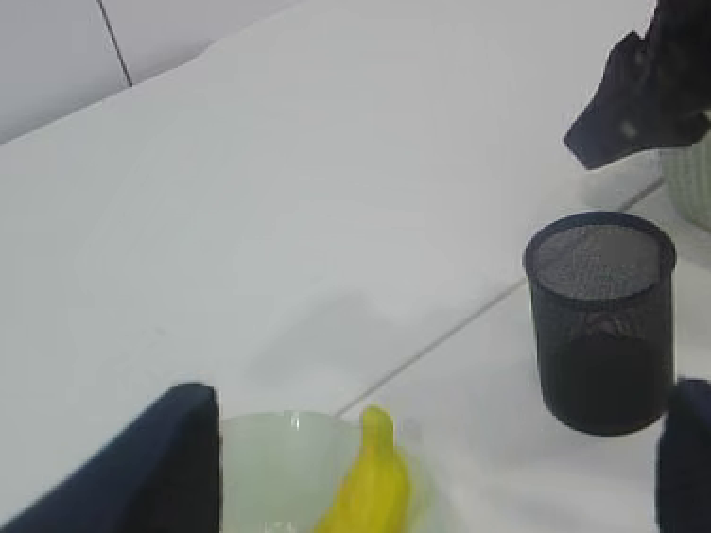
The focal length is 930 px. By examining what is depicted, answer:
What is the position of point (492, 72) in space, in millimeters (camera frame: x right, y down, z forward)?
(135, -191, 901)

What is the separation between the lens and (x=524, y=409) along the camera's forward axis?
0.562m

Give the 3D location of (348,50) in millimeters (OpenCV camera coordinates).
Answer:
(-7, -236, 1003)

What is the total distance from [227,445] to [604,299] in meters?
0.218

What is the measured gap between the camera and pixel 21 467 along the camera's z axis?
0.604m

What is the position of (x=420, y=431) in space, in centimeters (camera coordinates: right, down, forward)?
(3.9, 9.9, 56.4)

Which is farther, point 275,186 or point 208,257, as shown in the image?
point 275,186

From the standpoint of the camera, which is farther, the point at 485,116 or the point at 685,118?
the point at 485,116

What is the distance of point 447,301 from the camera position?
0.649m

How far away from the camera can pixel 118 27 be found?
100.9cm

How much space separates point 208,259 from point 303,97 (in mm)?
261

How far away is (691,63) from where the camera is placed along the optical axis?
0.453 metres

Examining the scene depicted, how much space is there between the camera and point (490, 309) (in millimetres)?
637

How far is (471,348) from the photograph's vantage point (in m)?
0.610

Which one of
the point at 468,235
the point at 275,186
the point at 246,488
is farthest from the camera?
the point at 275,186

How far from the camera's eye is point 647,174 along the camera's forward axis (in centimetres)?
72.2

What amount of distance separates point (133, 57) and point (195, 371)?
20.18 inches

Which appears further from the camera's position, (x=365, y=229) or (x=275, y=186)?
(x=275, y=186)

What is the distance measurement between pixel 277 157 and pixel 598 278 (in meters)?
0.413

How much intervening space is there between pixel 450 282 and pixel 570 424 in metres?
0.156

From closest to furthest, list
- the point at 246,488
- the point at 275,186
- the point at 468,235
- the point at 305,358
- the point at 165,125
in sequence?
the point at 246,488, the point at 305,358, the point at 468,235, the point at 275,186, the point at 165,125

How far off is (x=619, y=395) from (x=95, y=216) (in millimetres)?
497

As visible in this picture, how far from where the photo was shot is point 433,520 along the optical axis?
1.555 feet
